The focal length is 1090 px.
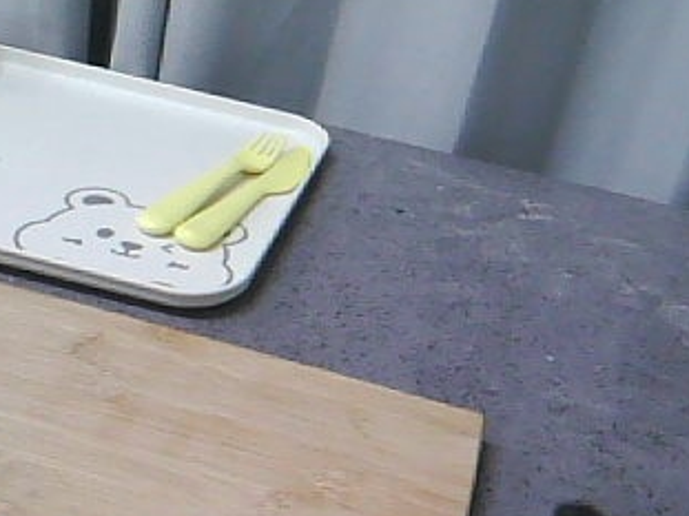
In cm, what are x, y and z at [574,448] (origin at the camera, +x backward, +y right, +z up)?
(-48.9, 10.3, -8.6)

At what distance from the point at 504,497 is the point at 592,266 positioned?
24.8 cm

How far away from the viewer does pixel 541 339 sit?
573 millimetres

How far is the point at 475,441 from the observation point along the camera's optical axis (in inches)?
17.74

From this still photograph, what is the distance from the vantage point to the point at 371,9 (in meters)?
0.796

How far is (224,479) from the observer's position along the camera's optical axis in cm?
40.1

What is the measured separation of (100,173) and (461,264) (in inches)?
8.61

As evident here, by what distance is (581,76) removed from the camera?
2.591ft

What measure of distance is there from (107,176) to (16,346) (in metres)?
0.208

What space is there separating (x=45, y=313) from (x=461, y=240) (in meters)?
0.276

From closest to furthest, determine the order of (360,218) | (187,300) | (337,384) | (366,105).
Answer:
(337,384) → (187,300) → (360,218) → (366,105)

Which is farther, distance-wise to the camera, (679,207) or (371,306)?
(679,207)

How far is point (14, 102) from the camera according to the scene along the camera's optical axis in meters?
0.714

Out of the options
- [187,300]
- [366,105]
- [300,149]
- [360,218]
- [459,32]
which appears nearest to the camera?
[187,300]

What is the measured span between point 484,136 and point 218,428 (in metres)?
0.431

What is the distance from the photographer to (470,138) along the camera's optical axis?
2.618ft

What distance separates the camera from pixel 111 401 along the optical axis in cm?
43.1

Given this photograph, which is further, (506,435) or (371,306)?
(371,306)

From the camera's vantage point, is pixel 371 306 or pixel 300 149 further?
pixel 300 149

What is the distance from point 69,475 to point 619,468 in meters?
0.239

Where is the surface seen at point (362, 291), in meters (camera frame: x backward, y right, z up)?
(-0.584, 0.009, -0.018)

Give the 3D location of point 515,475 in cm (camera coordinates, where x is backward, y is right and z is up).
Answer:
(-46.3, 7.3, -9.2)

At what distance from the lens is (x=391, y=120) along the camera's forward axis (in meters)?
0.816
